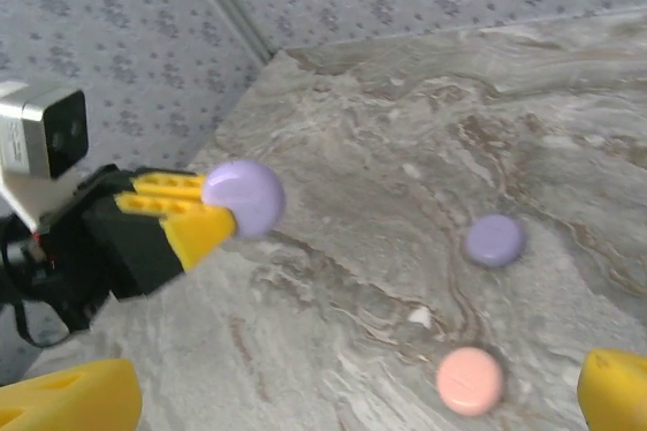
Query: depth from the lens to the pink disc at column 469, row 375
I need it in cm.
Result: 32.9 centimetres
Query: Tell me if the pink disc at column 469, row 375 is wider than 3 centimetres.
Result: Yes
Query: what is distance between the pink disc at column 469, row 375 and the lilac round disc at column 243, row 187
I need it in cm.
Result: 21.4 centimetres
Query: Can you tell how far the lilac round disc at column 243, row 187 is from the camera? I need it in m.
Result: 0.248 metres
